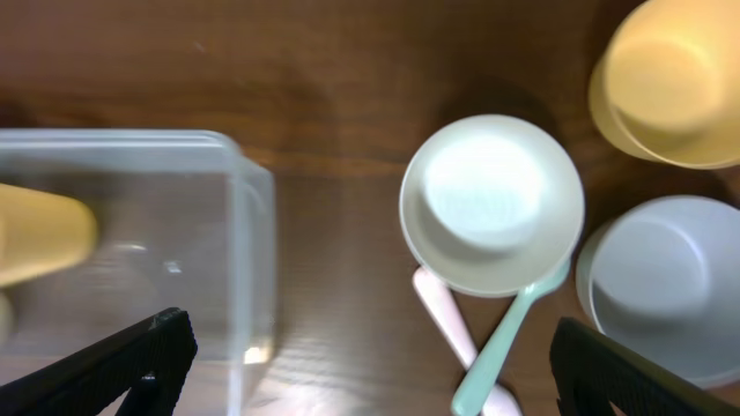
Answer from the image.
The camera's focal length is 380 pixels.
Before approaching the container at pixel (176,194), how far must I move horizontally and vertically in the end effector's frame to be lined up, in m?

0.160 m left, then 0.049 m down

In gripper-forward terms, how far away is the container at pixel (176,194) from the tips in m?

0.214 m

